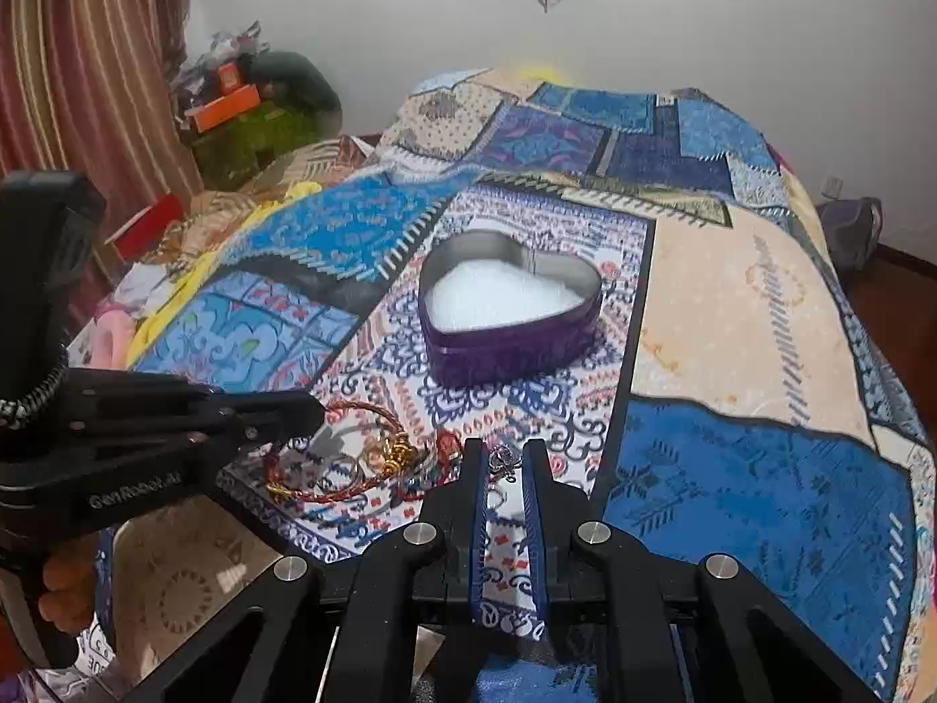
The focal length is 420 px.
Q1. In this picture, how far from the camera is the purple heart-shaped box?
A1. Approximately 19.1 cm.

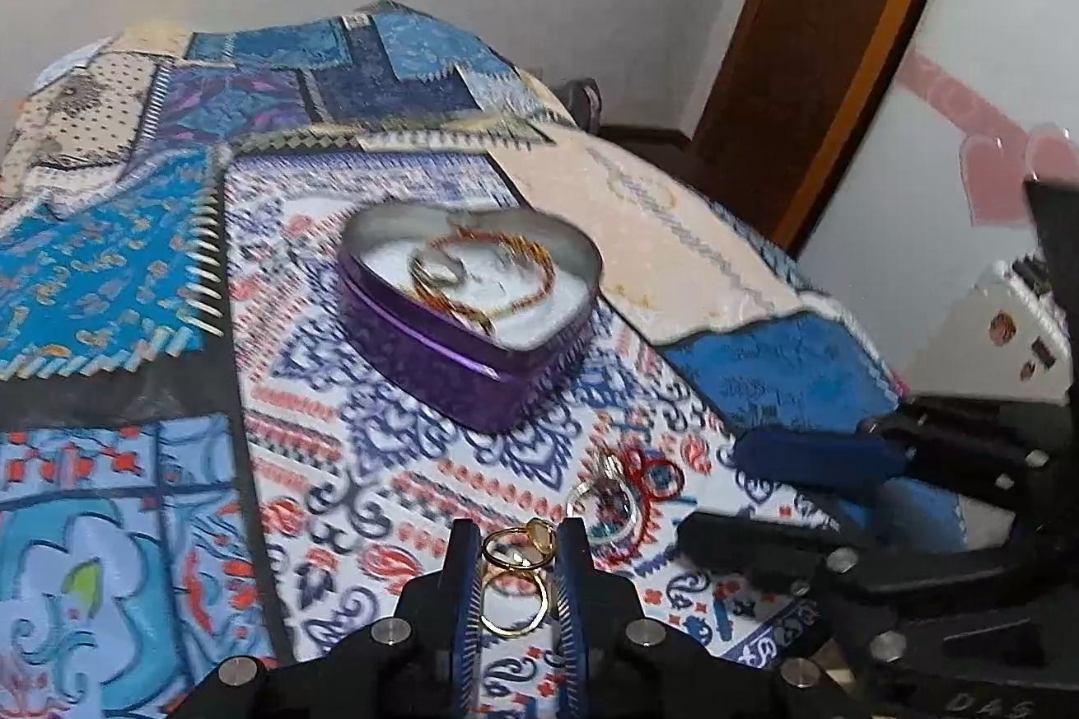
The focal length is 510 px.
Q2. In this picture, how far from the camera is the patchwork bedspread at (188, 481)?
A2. Approximately 13.3 cm.

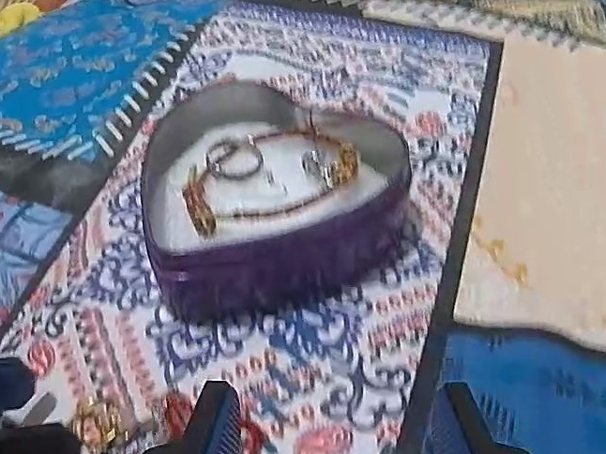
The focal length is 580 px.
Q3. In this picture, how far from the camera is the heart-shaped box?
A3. Approximately 18.5 cm.

